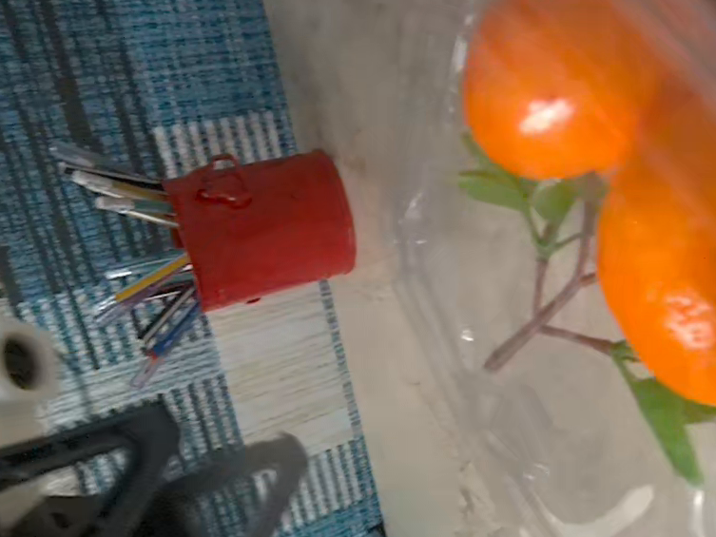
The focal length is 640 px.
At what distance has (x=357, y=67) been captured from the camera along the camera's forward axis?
0.41m

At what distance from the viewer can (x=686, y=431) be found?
0.675 feet

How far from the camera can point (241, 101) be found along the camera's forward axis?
64.4 centimetres

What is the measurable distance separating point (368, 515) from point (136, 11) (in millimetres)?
511

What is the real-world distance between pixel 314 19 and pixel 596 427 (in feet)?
1.06

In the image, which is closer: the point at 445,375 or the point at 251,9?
the point at 445,375

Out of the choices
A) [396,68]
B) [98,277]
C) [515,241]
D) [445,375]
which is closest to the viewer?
[515,241]

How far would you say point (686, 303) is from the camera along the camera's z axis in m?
0.13

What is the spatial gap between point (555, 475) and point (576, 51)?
211mm

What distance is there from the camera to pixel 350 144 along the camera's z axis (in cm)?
46.0

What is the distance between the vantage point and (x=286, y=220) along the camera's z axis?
1.579ft

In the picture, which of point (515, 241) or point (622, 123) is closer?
point (622, 123)

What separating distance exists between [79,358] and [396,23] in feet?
1.37

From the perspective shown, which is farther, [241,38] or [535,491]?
[241,38]

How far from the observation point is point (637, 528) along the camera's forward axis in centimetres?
24.4

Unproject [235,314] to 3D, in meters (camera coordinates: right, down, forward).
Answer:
(-0.112, 0.045, 0.654)

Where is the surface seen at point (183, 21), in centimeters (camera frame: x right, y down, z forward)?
(-14.1, -19.5, 62.4)

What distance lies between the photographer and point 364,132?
427 mm

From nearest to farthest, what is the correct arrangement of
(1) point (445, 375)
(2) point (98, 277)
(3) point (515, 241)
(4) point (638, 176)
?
(4) point (638, 176), (3) point (515, 241), (1) point (445, 375), (2) point (98, 277)

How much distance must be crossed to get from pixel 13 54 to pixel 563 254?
1.633ft

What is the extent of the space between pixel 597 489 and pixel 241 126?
481 mm

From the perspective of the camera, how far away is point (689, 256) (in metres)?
0.13

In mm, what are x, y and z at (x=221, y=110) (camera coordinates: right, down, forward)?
(-116, -129, 639)
